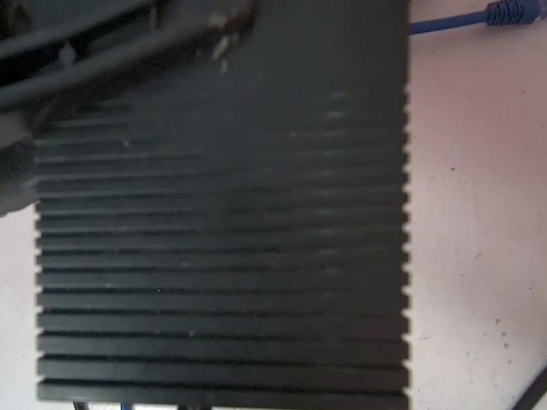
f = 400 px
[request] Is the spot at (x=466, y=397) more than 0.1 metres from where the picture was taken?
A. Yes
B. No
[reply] A
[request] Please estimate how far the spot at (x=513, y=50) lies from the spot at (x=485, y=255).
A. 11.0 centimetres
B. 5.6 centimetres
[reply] A
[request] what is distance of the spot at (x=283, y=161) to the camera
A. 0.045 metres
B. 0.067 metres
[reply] B
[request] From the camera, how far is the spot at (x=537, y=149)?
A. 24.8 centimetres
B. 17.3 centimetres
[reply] A
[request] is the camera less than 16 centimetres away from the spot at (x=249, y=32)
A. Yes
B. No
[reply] A
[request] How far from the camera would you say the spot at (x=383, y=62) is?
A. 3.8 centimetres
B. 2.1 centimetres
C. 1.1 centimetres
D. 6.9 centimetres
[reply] D
